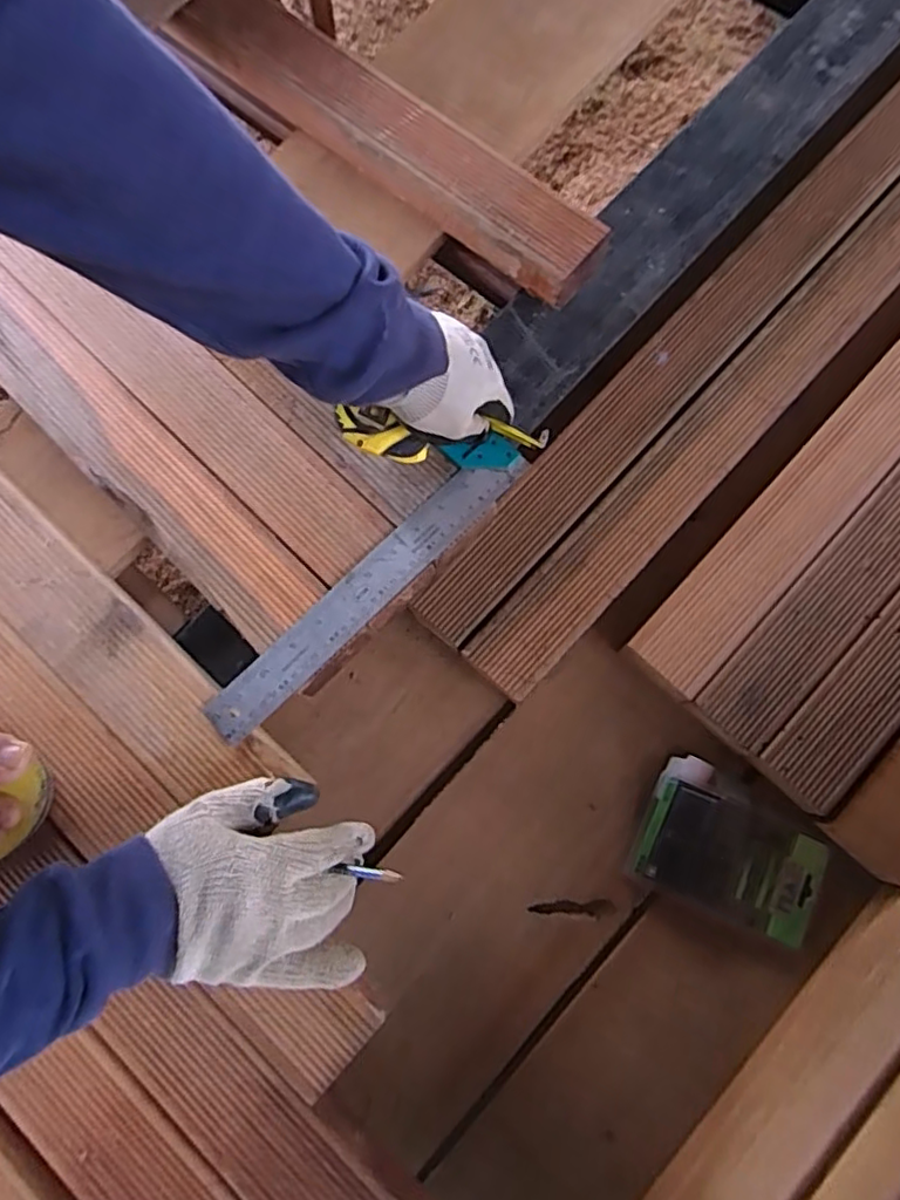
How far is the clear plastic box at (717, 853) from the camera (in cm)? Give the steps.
Endpoints: (646, 808), (819, 893)
Physical size ≈ 16.5 cm
Size in the image = √((819 − 646)² + (893 − 808)²) = 193 px
Focal length ≈ 690 px
Distance = focal length × physical size ÷ size in the image = 690 × 16.5 ÷ 193 = 59.0 cm
